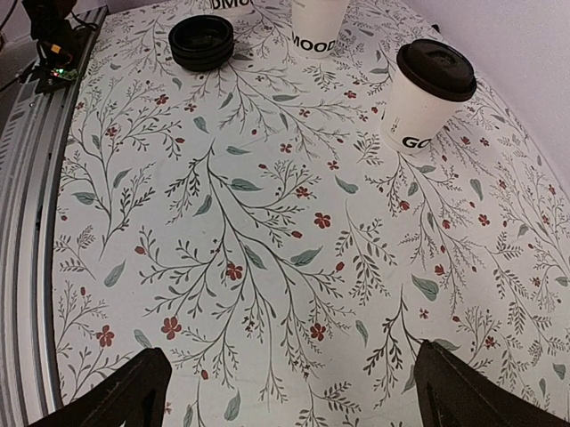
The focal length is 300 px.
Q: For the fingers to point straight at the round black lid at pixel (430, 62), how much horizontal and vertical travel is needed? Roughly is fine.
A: 0.13 metres right, 0.11 metres up
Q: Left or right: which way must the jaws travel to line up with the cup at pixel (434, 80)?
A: right
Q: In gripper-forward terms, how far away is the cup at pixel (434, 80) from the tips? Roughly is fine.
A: 0.20 metres
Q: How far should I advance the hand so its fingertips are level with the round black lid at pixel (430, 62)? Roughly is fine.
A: 0.21 metres
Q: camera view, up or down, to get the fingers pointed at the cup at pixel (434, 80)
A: up
